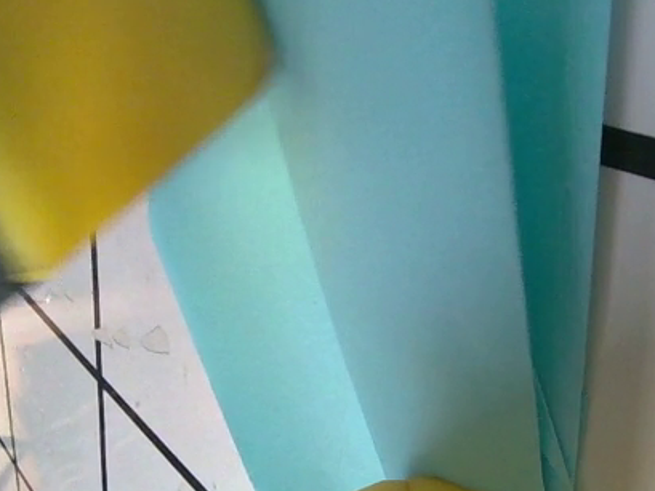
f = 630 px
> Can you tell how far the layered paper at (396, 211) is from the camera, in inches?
3.3in
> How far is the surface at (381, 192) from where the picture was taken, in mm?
84mm
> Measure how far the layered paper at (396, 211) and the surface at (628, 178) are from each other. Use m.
0.030m
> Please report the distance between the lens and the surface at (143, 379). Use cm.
16.6cm
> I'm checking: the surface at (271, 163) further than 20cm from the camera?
nope
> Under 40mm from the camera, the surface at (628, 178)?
nope
